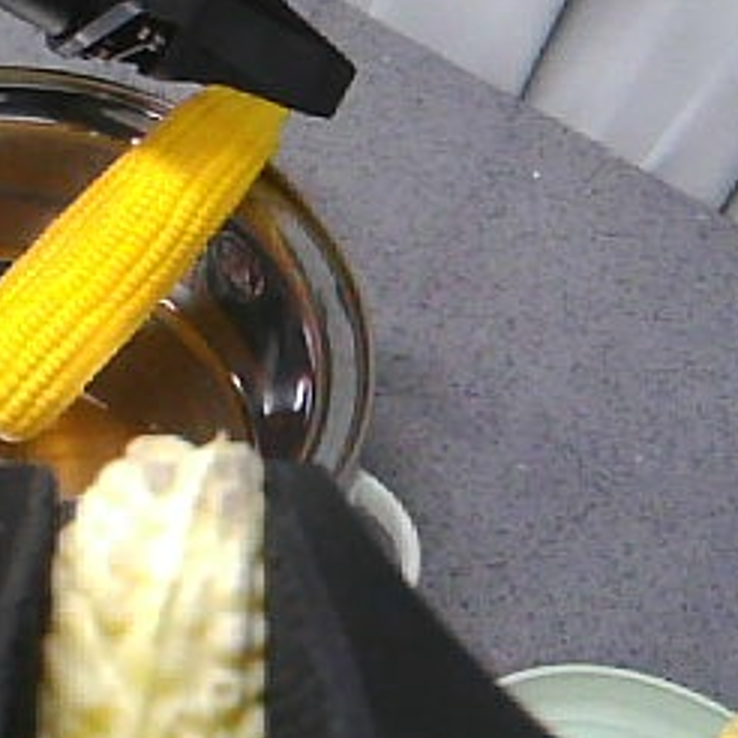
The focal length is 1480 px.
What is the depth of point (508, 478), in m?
0.656
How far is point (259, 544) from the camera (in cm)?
10.1
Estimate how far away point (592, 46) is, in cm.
81.5
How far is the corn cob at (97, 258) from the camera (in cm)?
53.8
